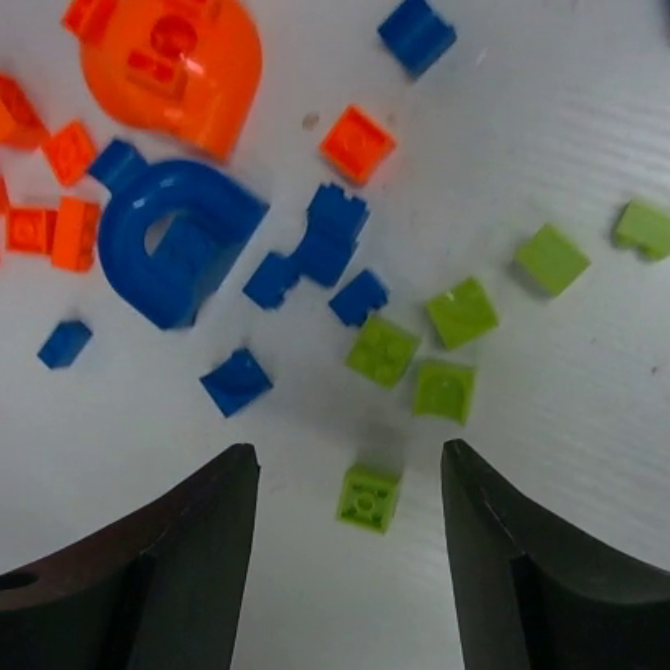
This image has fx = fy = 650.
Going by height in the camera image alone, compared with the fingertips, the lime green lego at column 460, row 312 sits higher.
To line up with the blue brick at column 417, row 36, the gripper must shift right.
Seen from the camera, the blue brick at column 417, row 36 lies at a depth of 7.0 inches.
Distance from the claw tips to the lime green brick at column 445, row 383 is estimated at 1.9 inches.
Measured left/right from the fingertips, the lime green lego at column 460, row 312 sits 1.2 inches right.
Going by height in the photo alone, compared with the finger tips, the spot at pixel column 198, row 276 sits higher.
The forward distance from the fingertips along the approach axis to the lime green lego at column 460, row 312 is 1.9 inches.
